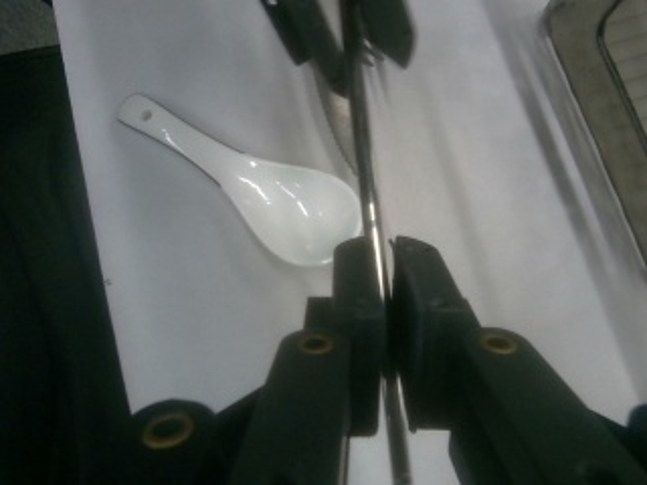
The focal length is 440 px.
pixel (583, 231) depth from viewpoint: 0.196 metres
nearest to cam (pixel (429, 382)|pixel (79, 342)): pixel (429, 382)
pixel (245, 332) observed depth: 0.198 metres
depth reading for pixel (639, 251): 0.193 metres
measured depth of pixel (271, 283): 0.201 metres
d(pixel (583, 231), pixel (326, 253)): 0.120 metres
